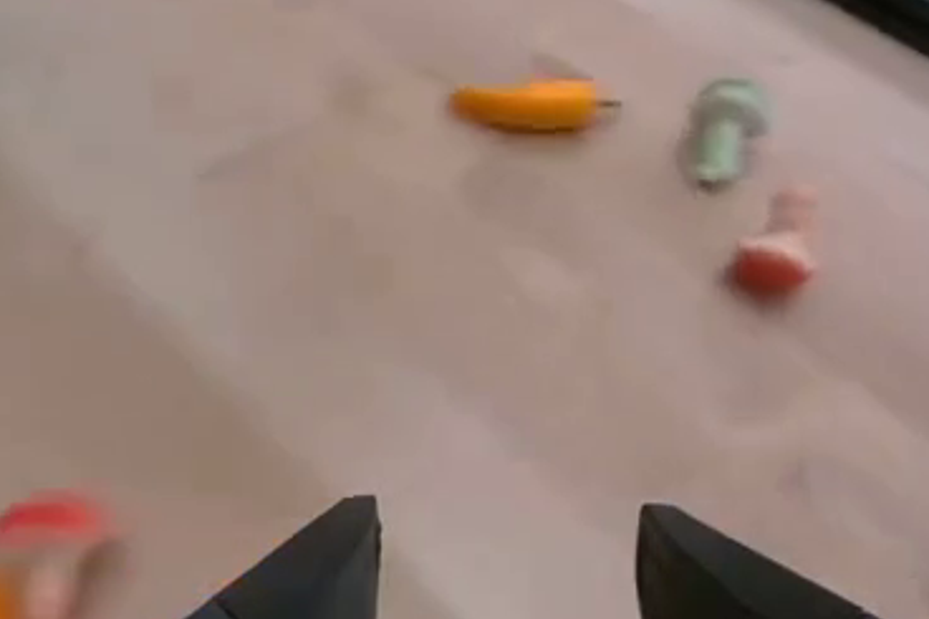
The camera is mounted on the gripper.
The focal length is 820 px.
(1) What lateral offset separates the small mushroom at (733, 104) from the gripper's fingertips, in centimeters? No need to be exact. Number only. Positive means left.
Solution: -9
(2) What's the approach distance from the fingertips to the small mushroom at (733, 104), in centimeters? No need to be exact. Number only.
Solution: 21
(3) Gripper-frame vertical error to the small mushroom at (733, 104), in centimeters? No need to be exact. Number only. Count up as positive.
Solution: 5
